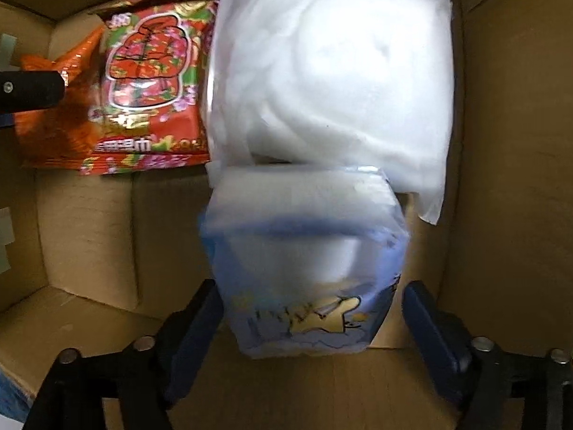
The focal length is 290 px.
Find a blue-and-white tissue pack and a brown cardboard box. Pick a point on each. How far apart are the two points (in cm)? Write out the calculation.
Blue-and-white tissue pack: at (305, 259), depth ≈ 9.5 cm
Brown cardboard box: at (526, 122), depth ≈ 9.3 cm
Difference across the image ≈ 10.5 cm
Depth difference = 9.5 − 9.3 = 0.2 cm
Total distance = √(difference across the image² + depth difference²) = √(10.5² + 0.2²) = 10.5 cm
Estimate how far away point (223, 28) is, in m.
0.106
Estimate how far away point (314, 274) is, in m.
0.098
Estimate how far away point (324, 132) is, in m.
0.102
